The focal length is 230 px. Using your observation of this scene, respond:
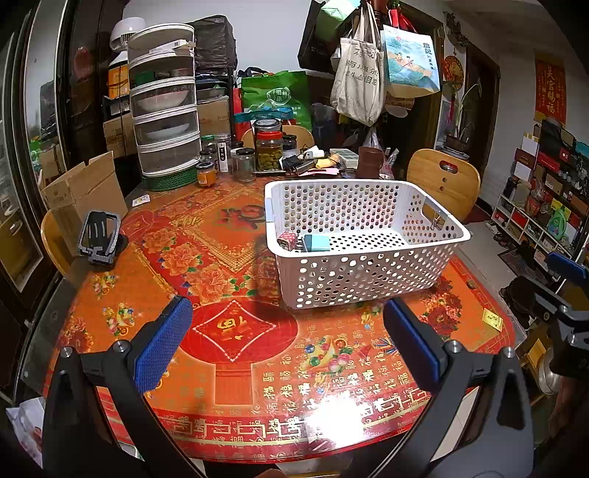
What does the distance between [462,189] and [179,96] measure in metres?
1.272

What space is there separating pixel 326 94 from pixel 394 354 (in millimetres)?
1591

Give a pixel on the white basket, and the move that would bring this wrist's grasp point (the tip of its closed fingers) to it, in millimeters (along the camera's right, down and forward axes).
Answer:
(368, 272), offset (105, 18, 148)

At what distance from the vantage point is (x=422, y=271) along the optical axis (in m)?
0.298

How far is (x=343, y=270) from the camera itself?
10.66 inches

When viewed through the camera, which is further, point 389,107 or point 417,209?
point 389,107

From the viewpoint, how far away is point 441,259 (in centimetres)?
29.0

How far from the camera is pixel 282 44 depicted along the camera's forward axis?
3.863 ft

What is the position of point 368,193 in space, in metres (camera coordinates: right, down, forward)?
(0.169, -0.081, 0.452)

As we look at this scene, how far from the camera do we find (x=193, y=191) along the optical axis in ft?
2.322

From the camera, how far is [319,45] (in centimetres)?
84.5

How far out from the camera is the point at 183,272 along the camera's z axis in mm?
403

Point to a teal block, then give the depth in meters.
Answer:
(319,243), 0.409 meters

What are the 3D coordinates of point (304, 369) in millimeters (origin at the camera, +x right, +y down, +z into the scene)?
(22, 181, 256)

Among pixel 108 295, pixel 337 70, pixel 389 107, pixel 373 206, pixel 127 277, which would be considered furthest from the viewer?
pixel 389 107

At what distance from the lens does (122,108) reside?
0.898 meters

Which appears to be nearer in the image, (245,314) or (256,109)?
(245,314)

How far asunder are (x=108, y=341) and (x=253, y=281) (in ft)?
0.946

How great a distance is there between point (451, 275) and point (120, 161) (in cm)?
155.7

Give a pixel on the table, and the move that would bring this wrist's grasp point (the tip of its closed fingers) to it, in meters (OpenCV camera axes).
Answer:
(258, 405), offset (-0.036, 0.175, 0.083)
